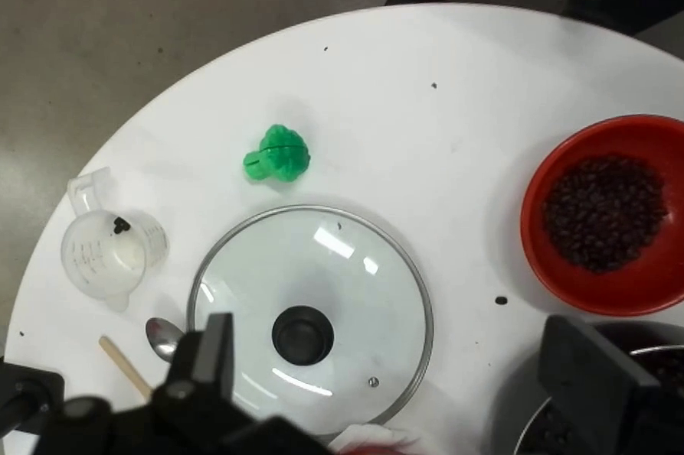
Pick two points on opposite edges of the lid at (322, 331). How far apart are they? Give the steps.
Actual span ~ 24.6 cm
Endpoints: (253, 217), (378, 422)
Apparent span = sqrt((378 - 253)**2 + (422 - 217)**2) = 240 px
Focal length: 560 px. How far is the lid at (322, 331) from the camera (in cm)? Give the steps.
Distance from the camera = focal length * actual span / apparent span = 560 * 24.6 / 240 = 57.4 cm
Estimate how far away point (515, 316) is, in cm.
53.8
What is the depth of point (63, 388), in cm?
64.3
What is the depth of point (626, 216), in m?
0.50
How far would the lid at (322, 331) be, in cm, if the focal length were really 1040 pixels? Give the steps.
Distance from the camera = focal length * actual span / apparent span = 1040 * 24.6 / 240 = 106.6 cm
